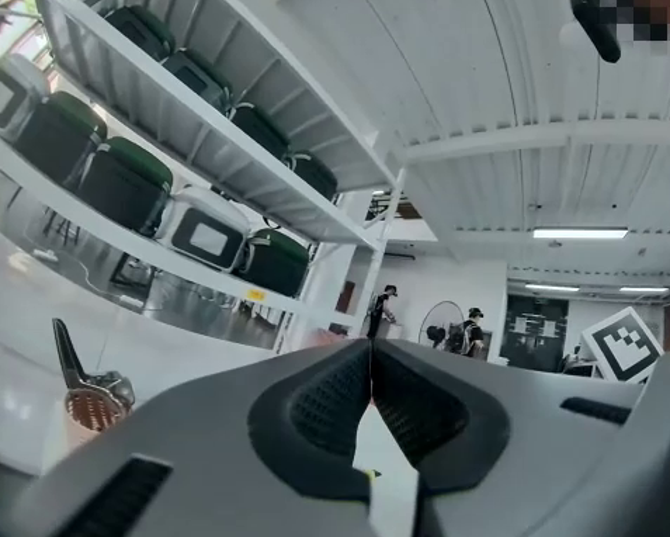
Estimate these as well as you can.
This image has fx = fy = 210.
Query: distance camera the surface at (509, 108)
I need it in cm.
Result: 113 cm
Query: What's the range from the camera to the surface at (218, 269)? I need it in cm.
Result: 80 cm
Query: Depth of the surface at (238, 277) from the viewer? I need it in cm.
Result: 88 cm
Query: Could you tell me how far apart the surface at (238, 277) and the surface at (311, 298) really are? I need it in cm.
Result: 74 cm
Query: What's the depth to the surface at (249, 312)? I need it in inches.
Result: 166 in
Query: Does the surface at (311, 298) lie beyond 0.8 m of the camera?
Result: Yes
